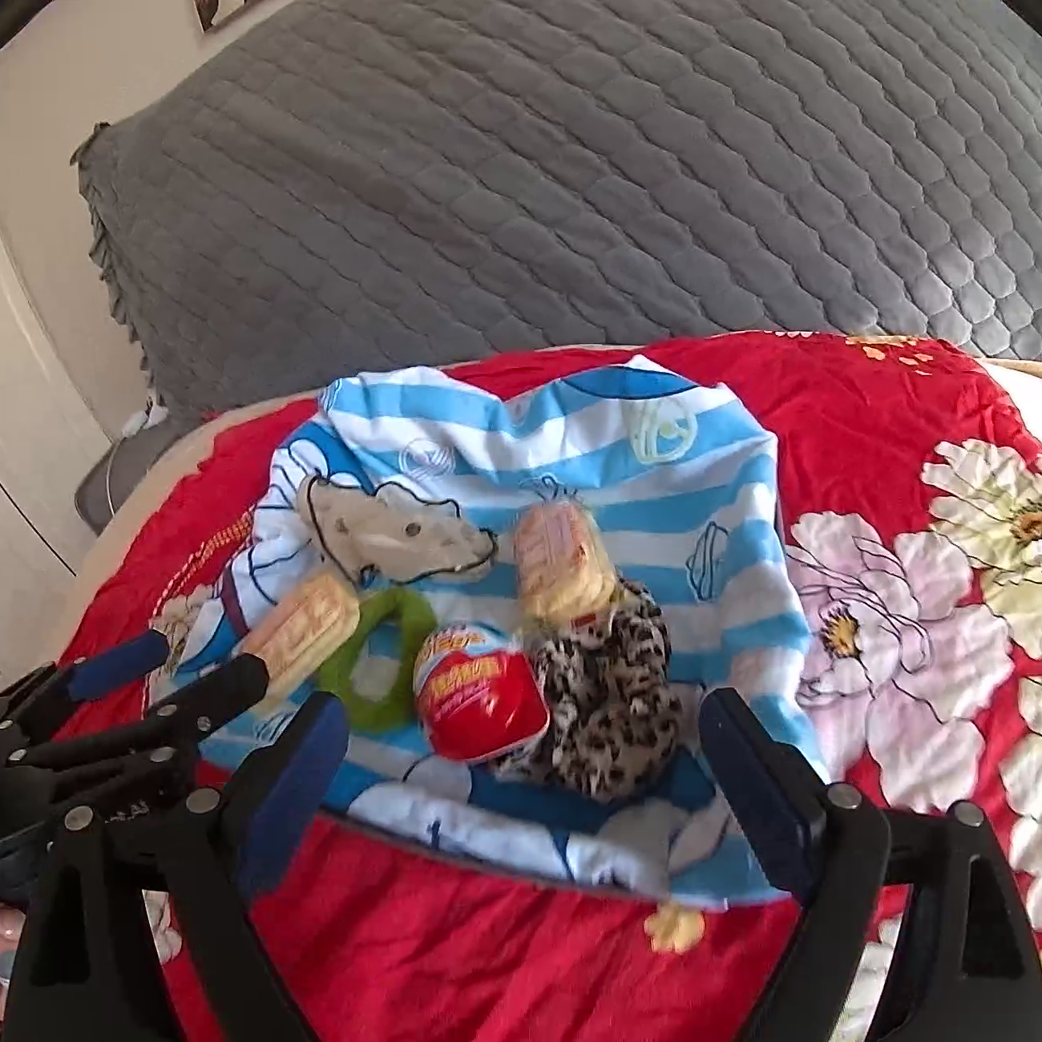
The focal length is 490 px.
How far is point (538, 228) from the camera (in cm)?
40.5
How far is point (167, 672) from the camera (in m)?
0.28
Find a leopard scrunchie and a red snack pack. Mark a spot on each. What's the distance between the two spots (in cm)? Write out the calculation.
Leopard scrunchie: at (609, 740), depth ~ 16.9 cm
Red snack pack: at (480, 703), depth ~ 17.6 cm
Gap across the image ~ 4.9 cm
Depth gap = 17.6 - 16.9 = 0.7 cm
Straight-line distance = sqrt(gap across the image**2 + depth gap**2) = sqrt(4.9**2 + 0.7**2) = 4.9 cm
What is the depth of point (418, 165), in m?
0.37
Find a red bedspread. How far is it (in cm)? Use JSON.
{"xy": [386, 942], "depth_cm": 15.5}
